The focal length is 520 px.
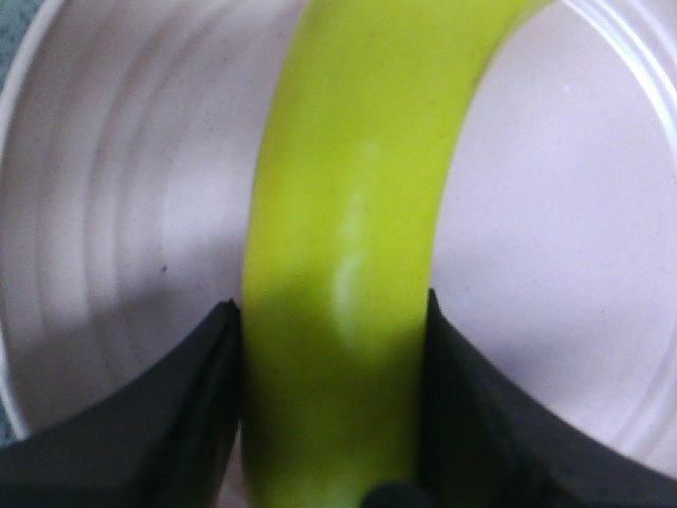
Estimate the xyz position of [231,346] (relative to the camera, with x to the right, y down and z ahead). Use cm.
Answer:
(-2.1, 2.3, 10.3)

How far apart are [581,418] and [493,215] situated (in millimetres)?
60

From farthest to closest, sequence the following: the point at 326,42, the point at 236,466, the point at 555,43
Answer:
the point at 555,43, the point at 236,466, the point at 326,42

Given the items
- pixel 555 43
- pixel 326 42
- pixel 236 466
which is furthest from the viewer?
pixel 555 43

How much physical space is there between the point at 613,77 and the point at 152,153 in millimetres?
124

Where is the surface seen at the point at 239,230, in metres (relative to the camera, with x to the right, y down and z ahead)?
(-0.025, 0.000, 0.128)

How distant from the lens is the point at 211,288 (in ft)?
0.416

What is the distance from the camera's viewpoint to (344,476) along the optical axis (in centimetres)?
10.0

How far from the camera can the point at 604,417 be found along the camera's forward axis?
142mm

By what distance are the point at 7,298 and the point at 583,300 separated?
0.138 meters

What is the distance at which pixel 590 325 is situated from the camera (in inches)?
5.65

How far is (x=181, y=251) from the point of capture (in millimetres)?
125

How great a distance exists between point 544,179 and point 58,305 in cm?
12.3

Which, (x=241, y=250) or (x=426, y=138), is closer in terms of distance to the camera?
(x=426, y=138)

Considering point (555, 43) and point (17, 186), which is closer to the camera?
point (17, 186)

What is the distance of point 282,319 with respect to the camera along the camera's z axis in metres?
0.099

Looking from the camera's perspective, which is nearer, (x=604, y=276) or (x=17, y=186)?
(x=17, y=186)

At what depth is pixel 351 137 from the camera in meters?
0.097

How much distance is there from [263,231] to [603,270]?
98mm

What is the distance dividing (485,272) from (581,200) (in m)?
0.034

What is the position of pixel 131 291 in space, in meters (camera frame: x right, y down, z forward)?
(-0.048, 0.014, 0.120)

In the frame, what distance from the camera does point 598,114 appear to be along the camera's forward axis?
144mm

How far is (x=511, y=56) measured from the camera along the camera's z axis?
14.1 cm
